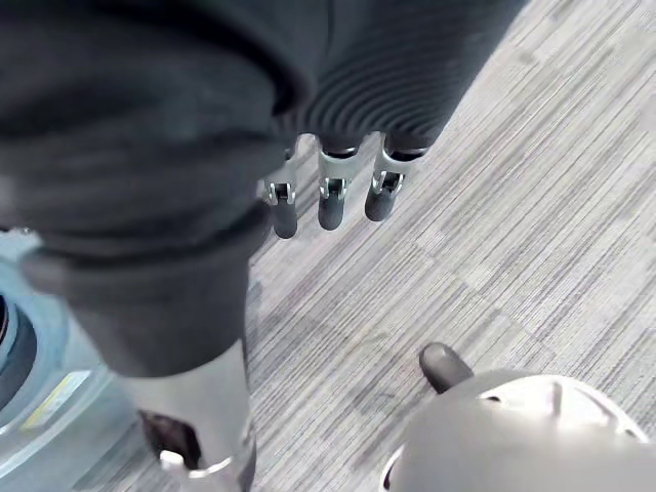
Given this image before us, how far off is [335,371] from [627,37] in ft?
3.00

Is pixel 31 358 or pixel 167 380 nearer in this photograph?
pixel 167 380

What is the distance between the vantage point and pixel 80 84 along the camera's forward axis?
0.124ft

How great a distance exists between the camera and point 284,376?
57.6 cm

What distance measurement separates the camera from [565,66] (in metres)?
0.63

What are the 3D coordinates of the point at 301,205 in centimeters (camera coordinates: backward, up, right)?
(-65.6, 11.3, -3.9)

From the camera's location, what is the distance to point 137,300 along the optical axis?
5.3 centimetres

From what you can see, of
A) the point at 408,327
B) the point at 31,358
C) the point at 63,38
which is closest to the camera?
the point at 63,38

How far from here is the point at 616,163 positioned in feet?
1.86

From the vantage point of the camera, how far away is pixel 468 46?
6.6 cm

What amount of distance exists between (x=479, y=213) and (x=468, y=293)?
0.509 ft

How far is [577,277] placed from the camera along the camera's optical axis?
53.5 cm

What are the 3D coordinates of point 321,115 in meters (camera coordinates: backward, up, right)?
(-0.077, 0.036, 0.000)

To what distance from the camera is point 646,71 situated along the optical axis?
600 mm

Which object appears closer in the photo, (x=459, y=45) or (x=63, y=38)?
(x=63, y=38)

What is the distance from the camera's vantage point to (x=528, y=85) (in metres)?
0.64

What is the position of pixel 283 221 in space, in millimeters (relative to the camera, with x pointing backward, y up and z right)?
(-191, 23, -23)

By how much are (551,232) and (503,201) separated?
97 millimetres

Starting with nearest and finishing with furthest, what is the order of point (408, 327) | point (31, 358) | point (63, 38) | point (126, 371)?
point (63, 38) → point (126, 371) → point (31, 358) → point (408, 327)

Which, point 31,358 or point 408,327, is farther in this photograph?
point 408,327

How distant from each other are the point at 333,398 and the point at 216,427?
20.70 inches

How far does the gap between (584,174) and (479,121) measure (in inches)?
8.53

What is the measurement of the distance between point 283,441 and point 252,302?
25.5 cm
